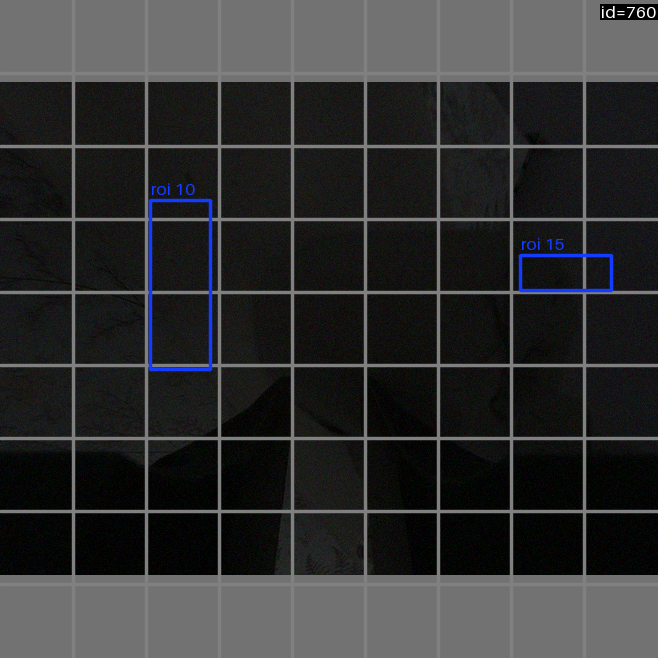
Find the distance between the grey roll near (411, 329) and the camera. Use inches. 5.6 in
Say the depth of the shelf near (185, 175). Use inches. 6.6 in
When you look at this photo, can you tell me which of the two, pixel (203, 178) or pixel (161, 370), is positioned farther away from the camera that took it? pixel (161, 370)
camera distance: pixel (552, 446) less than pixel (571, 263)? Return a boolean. true
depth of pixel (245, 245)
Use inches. 7.6 in
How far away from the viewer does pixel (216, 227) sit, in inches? 7.1 in
